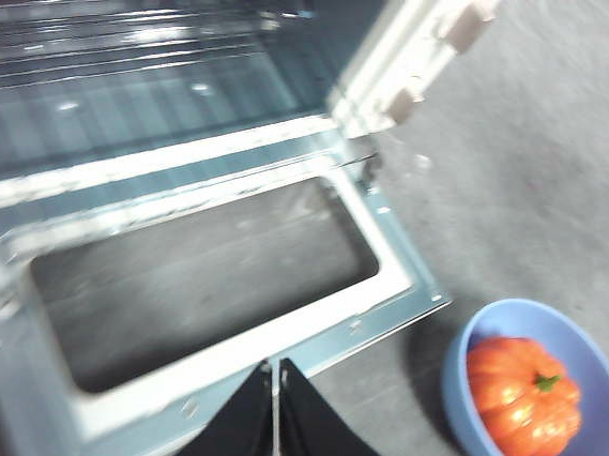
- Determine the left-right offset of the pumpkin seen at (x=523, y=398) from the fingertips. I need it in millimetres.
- 159 millimetres to the right
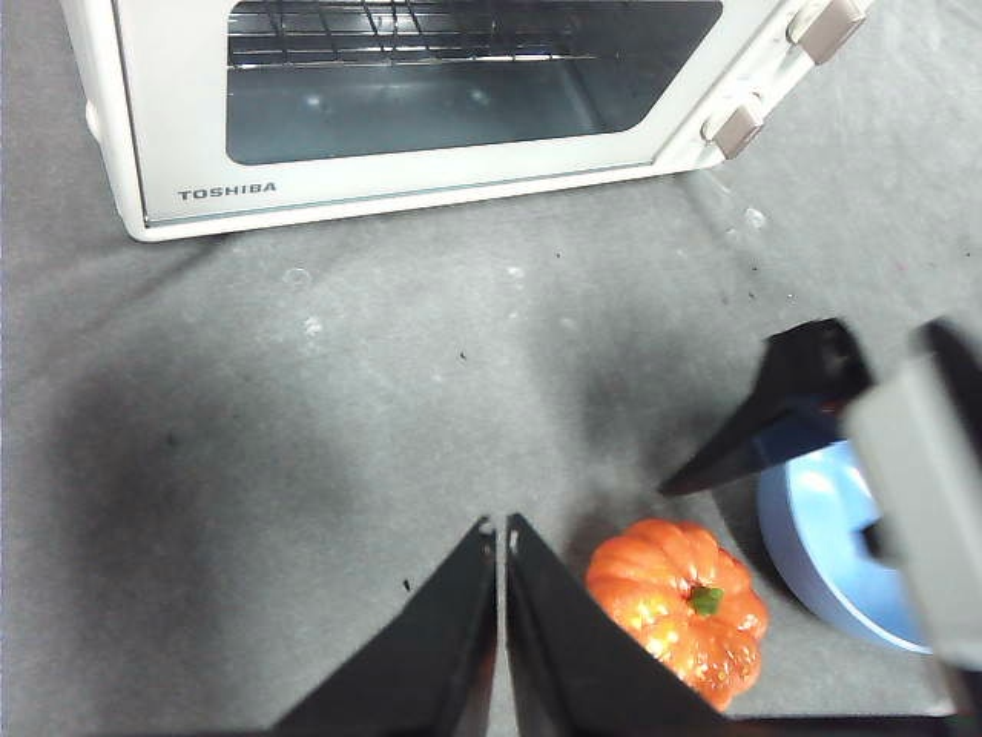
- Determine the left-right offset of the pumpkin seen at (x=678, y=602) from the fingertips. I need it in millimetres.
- 72 millimetres to the right
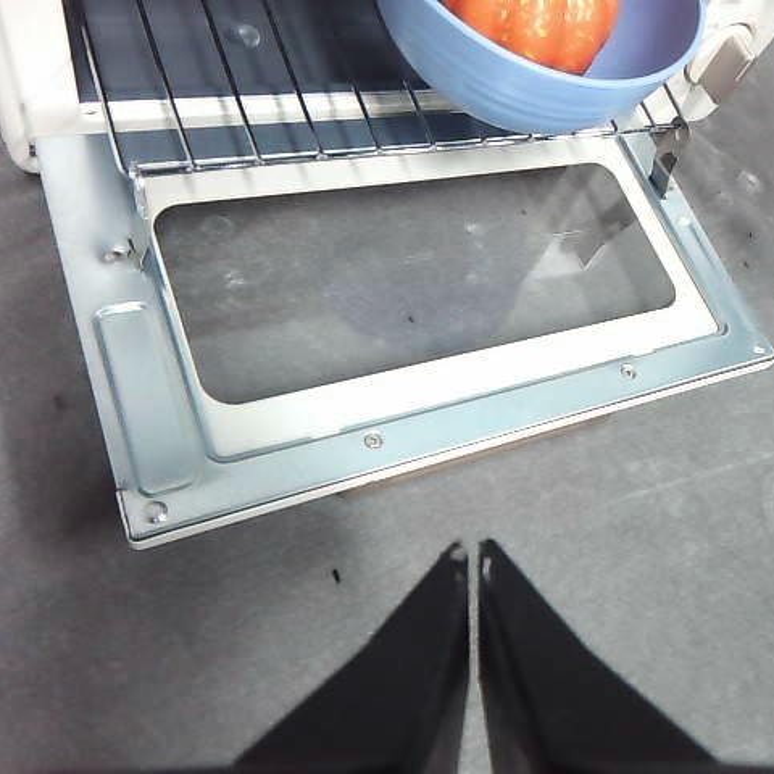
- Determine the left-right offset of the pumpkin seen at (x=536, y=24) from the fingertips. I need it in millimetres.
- 21 millimetres to the right
